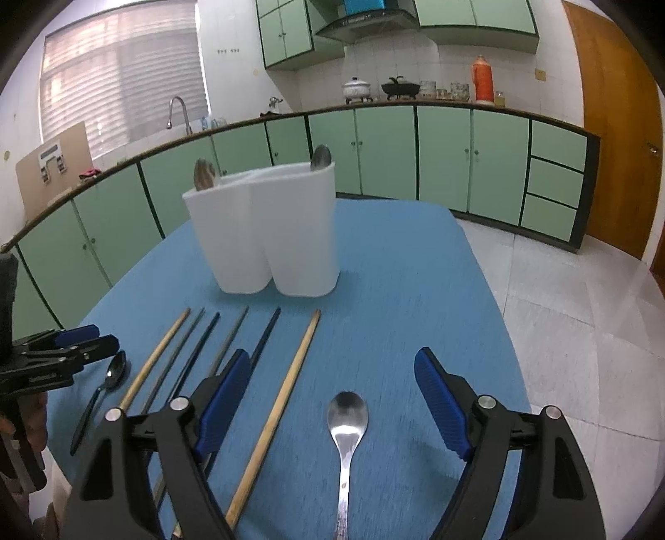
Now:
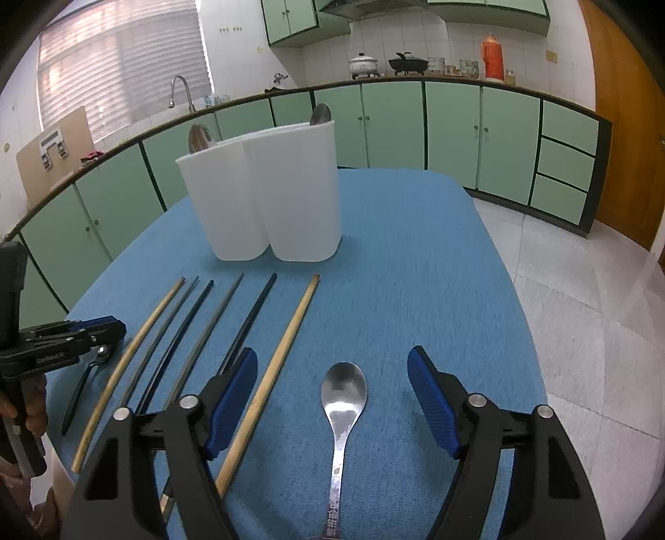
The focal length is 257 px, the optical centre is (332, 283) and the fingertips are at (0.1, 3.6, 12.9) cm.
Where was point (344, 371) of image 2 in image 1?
[347, 398]
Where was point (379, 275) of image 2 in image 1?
[375, 309]
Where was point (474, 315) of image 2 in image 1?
[463, 343]
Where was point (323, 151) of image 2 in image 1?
[323, 196]
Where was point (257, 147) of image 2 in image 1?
[263, 190]
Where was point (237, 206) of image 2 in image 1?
[242, 244]
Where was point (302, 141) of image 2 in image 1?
[305, 187]
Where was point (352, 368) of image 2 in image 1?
[354, 396]
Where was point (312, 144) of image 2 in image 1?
[314, 189]
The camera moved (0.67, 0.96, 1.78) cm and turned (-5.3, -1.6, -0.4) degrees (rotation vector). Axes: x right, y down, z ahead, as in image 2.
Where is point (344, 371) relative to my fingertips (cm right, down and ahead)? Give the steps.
Same point in image 1: (347, 398)
Lens distortion: small
Corrected for the turn = (347, 398) rotated by (5.3, 1.6, 0.4) degrees = (353, 371)
Disparity in x = 353 - 344 = 9 px, too small to triangulate
Depth ~ 14.7 cm
Right of the camera ~ 0.7 cm
Down from the camera ~ 5.2 cm
Offset = (right, down, depth) - fingertips = (0.7, 5.2, 14.7) - (0.1, 3.6, 12.9) = (0.6, 1.6, 1.8) cm
If I closed now, would that point be between the fingertips? no
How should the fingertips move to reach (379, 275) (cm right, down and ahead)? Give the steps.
Same point in image 1: (375, 309)
Lens distortion: small
Corrected for the turn = (375, 309) rotated by (5.3, 1.6, 0.4) degrees = (382, 286)
Disparity in y = 286 - 275 = 11 px
Pixels from centre = 286 - 283 = 3 px
Depth = (focal length * move down - pixels from centre * move ahead) / disparity = (257 * 0.96 - 3 * 1.78) / 11 = (246.72 - 5.34) / 11 = 241.38 / 11 = 21.9 cm
Right of the camera = (x - centre x) * depth / focal length = (379 - 332) * 21.9 / 257 = 4.0 cm
Down from the camera = (y - centre y) * depth / focal length = (275 - 283) * 21.9 / 257 = -0.7 cm
Offset = (right, down, depth) - fingertips = (4.0, -0.7, 21.9) - (0.1, 3.6, 12.9) = (3.9, -4.3, 9.0) cm
If I closed now, would that point be between the fingertips? no
